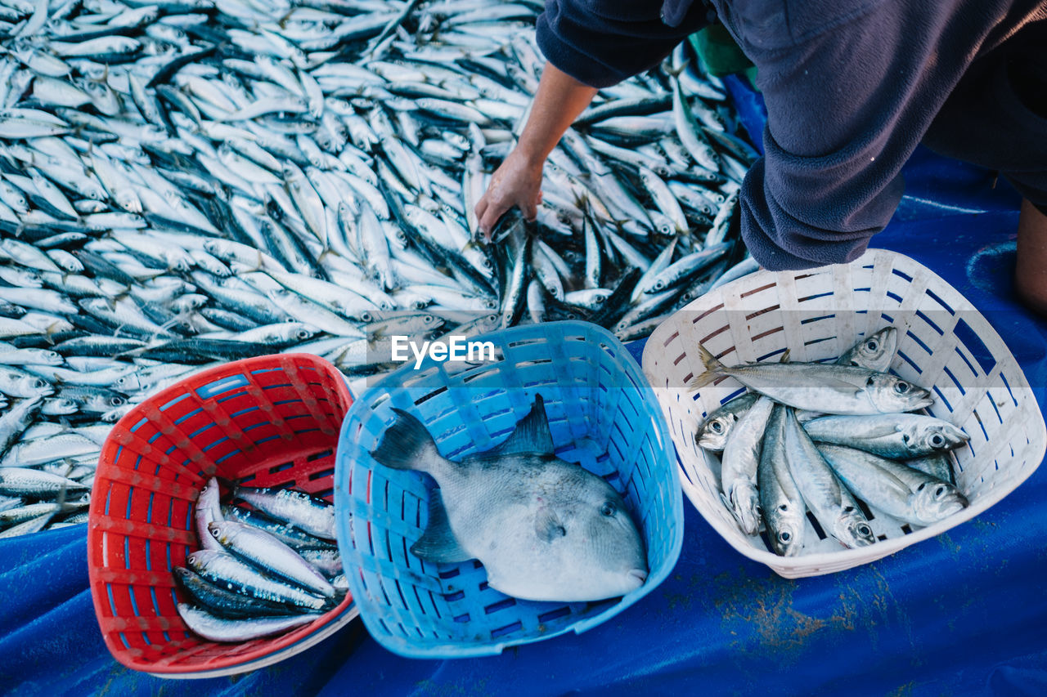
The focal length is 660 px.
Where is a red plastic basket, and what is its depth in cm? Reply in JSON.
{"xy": [168, 485], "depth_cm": 64.9}
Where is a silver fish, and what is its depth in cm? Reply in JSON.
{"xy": [821, 386], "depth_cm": 65.0}
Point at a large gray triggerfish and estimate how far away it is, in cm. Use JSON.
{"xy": [522, 514], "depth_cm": 57.5}
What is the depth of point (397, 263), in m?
0.898
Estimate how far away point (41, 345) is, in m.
0.855
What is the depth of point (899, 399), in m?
0.624
